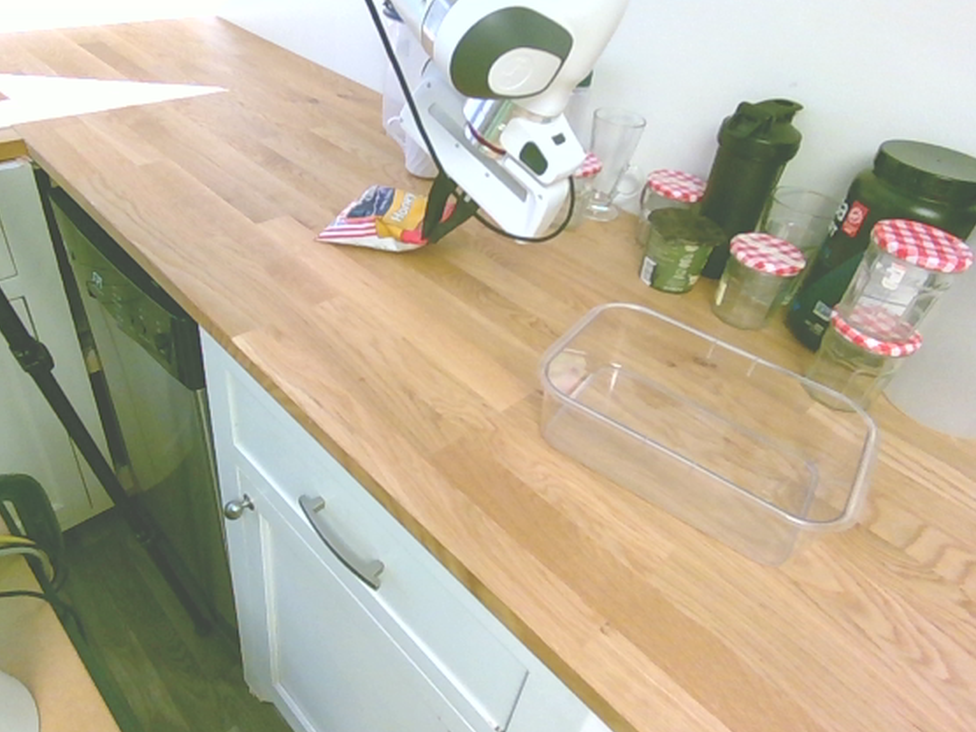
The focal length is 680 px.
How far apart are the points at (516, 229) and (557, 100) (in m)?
0.132
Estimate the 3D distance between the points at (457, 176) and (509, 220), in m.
0.076
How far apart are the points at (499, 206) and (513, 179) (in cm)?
3.2
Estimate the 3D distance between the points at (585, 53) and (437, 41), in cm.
13.5
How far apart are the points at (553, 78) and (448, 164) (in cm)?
17.5
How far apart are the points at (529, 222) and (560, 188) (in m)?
0.045
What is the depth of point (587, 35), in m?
0.568
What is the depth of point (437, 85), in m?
0.691
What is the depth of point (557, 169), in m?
0.640
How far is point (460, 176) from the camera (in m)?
0.717
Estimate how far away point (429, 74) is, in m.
0.709
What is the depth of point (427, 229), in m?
0.796
